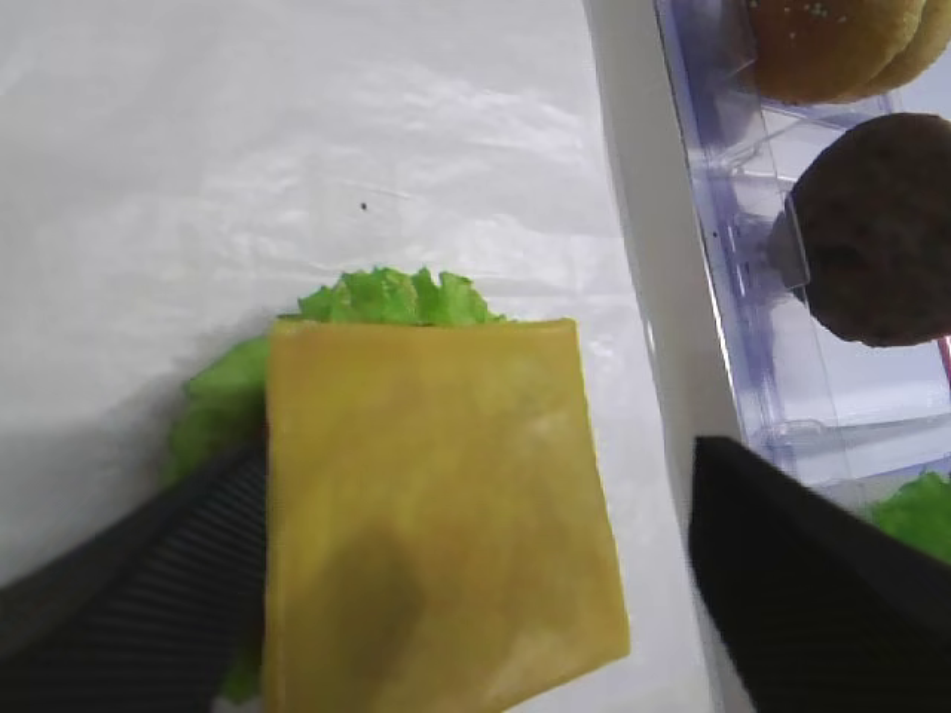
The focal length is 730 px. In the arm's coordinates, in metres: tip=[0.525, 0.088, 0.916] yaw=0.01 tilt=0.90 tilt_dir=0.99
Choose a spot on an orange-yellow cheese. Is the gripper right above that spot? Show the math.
Orange-yellow cheese: pixel (431, 504)
Spot straight below the gripper: (382, 506)
Offset right in the picture: about 0.011 m
Offset up in the picture: about 0.001 m
Picture right, in the arm's axes = (cos(yaw), sin(yaw)) = (cos(0.01), sin(0.01)) = (1.000, 0.010)
Picture up, in the arm's axes = (-sin(yaw), cos(yaw)) = (-0.010, 1.000)
Move = offset right * picture right + offset up * picture up = 0.011 * (1.000, 0.010) + 0.001 * (-0.010, 1.000) = (0.011, 0.001) m
Goal = tip + move = (0.525, 0.088) + (0.011, 0.001) = (0.536, 0.089) m
Distance to move = sqrt(0.011^2 + 0.001^2) = 0.011 m
Lined up (within 0.02 m)? 0.011 < 0.02, so yes
